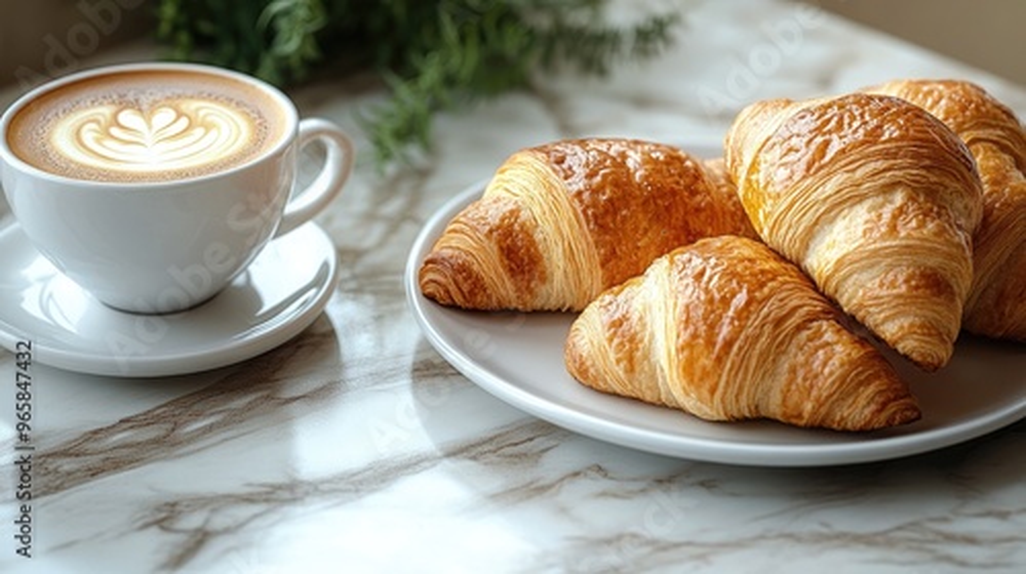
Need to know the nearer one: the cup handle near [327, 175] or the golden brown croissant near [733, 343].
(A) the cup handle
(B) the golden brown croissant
B
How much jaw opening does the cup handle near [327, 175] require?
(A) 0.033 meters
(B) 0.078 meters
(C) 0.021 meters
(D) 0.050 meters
C
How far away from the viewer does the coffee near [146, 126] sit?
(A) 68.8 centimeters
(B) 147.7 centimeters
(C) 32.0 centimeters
A
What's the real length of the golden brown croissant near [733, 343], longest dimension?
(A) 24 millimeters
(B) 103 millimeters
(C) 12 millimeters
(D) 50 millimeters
B
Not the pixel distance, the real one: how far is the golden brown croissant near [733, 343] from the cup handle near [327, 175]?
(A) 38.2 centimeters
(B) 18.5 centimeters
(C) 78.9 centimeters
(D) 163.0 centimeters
B
